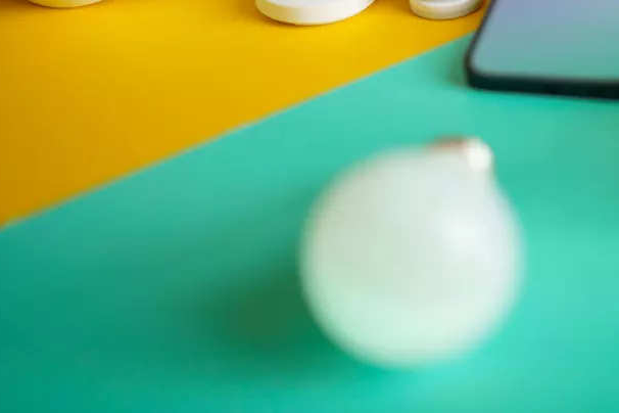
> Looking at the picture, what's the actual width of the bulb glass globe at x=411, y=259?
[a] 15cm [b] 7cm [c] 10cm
b
